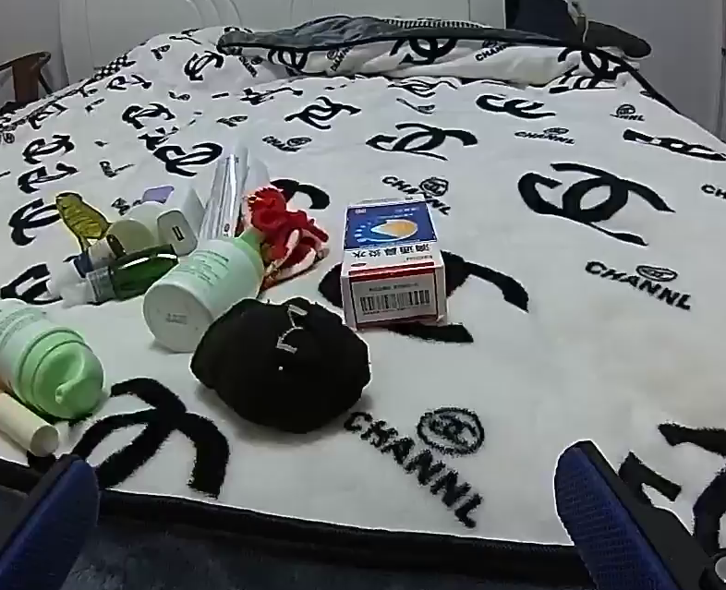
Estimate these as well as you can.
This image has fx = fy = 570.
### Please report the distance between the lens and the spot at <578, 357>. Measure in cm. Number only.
25.1

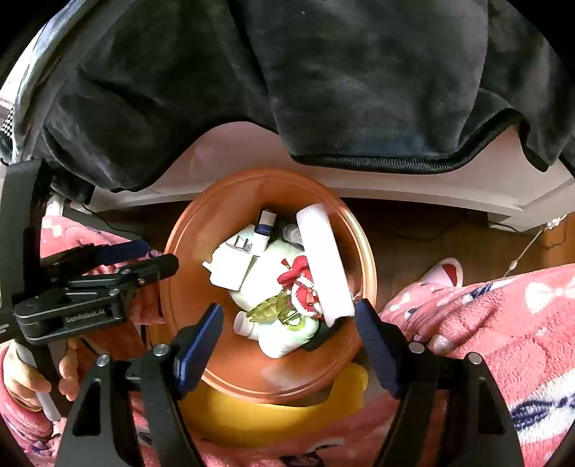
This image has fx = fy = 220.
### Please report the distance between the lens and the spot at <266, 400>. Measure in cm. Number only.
17.7

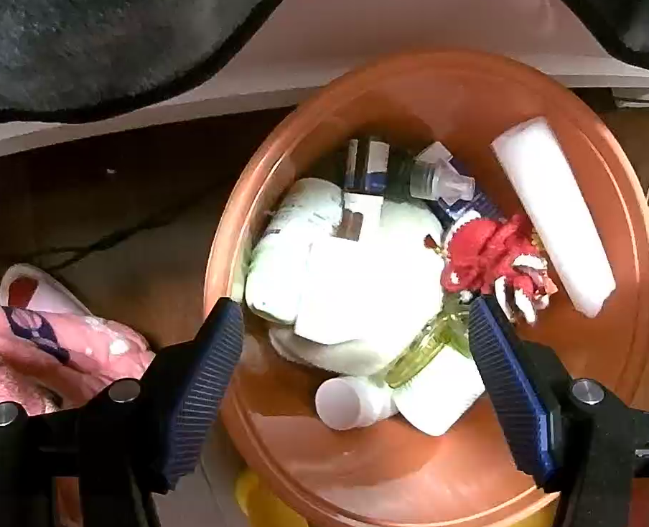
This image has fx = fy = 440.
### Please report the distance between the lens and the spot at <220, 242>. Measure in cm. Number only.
15.8

